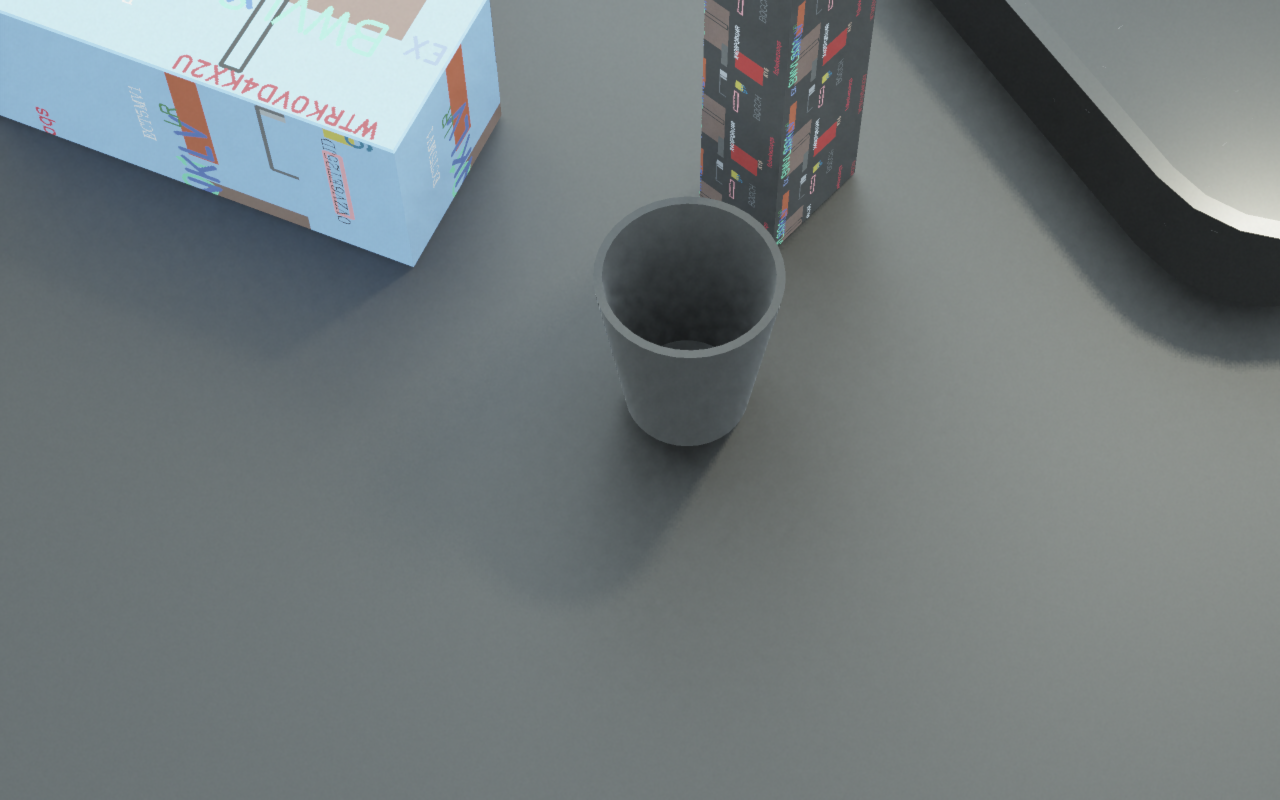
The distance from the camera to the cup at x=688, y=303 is 81.7 cm.
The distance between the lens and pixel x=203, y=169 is 86.0 cm.
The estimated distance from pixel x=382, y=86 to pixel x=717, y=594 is 21.7 cm.
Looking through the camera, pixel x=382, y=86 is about 80.6 cm away.
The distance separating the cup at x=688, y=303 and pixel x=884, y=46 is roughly 16.2 cm.
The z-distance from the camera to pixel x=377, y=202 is 82.6 cm.
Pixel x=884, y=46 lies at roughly 90.7 cm from the camera.
